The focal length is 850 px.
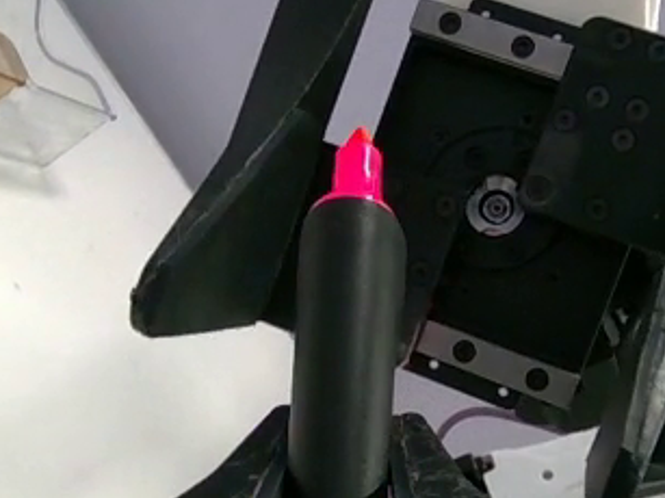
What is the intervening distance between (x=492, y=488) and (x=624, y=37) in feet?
1.147

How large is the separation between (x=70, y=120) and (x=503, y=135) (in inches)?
15.38

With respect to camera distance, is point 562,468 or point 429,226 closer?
point 429,226

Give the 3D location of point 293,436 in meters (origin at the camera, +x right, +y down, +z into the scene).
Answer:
(-0.005, 0.026, 0.114)

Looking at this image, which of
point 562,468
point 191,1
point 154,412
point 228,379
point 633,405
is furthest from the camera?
point 191,1

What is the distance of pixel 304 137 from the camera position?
0.636 feet

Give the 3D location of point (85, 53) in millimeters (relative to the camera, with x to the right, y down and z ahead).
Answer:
(-208, -164, 749)

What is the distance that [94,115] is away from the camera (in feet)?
1.828

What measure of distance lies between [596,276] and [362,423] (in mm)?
122

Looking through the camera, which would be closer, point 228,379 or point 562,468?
point 562,468

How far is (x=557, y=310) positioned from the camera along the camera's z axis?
216mm

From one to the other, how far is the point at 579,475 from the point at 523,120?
0.322 m

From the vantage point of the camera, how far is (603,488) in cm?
13.3

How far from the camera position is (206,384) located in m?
0.608

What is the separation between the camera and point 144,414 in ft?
1.720

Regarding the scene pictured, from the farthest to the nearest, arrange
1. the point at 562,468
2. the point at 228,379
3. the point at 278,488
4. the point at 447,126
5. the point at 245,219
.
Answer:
the point at 228,379 → the point at 562,468 → the point at 447,126 → the point at 245,219 → the point at 278,488

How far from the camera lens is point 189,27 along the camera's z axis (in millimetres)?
807

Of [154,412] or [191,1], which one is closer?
[154,412]

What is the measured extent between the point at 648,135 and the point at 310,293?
0.121 meters

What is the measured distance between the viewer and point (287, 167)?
189 millimetres

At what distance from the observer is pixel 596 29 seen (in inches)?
8.25

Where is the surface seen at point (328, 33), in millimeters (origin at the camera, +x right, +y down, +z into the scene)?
(-1, -50, 206)

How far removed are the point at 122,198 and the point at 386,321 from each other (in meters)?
0.569
